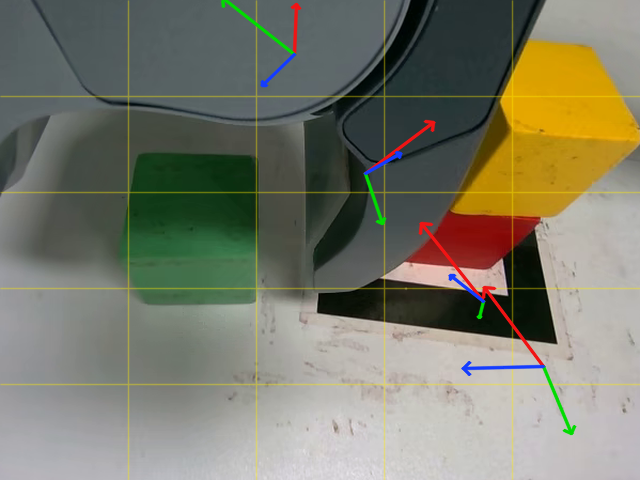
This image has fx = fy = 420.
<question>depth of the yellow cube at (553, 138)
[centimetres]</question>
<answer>11.2</answer>
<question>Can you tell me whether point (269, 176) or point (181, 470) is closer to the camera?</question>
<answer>point (181, 470)</answer>
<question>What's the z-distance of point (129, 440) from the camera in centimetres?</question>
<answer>13.2</answer>
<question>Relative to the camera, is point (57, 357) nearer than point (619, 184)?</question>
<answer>Yep.</answer>
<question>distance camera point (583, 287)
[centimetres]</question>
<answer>18.4</answer>
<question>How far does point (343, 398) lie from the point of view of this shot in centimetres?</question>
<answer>14.8</answer>
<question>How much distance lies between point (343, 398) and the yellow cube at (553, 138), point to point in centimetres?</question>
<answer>10.6</answer>
